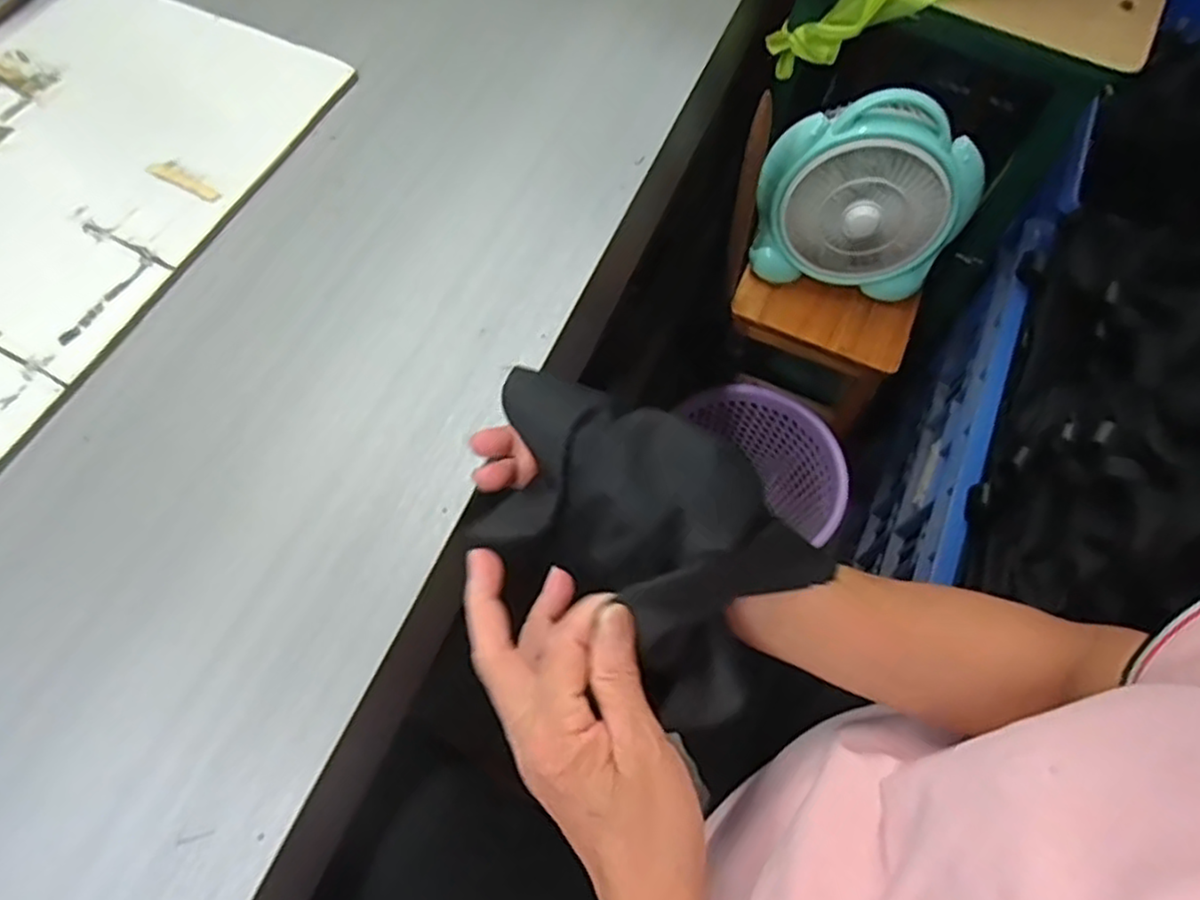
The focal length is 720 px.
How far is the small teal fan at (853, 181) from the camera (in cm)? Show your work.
Edge pixels: (756, 190), (984, 190)
Actual size ≈ 26.5 cm
Size in the image = 984 − 756 = 228 px
Distance from the camera = focal length × actual size / size in the image = 720 × 26.5 / 228 = 83.7 cm
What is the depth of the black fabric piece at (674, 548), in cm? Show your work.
Edge pixels: (513, 368), (790, 590)
Actual size ≈ 17.8 cm
Size in the image = √((790 − 513)² + (590 − 368)²) = 355 px
Distance from the camera = focal length × actual size / size in the image = 720 × 17.8 / 355 = 36.1 cm
